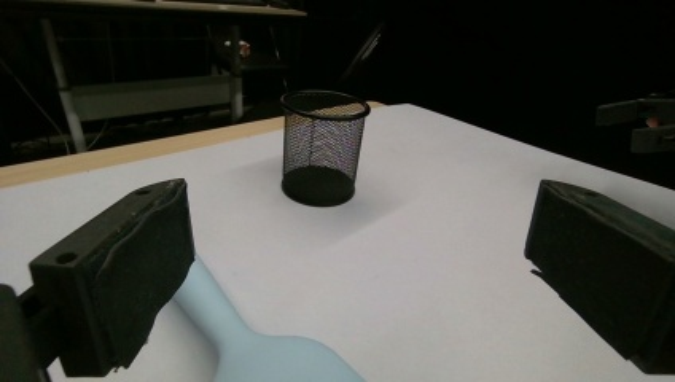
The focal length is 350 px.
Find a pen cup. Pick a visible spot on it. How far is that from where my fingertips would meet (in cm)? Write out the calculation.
Where the fingertips would meet: at (368, 197), depth ≈ 11.2 cm
Pen cup: at (323, 177), depth ≈ 34.6 cm
Ahead = object depth - fingertip depth = 34.6 - 11.2 = 23.4 cm
Right of the fingertips ≈ -2.3 cm
Down from the fingertips ≈ -1.6 cm
Straight-line distance = sqrt(ahead^2 + right^2 + down^2) = sqrt(23.4^2 + (-2.3)^2 + (-1.6)^2) = 23.6 cm
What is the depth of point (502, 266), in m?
0.31
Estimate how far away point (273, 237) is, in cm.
31.0
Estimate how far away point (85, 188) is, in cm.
34.5
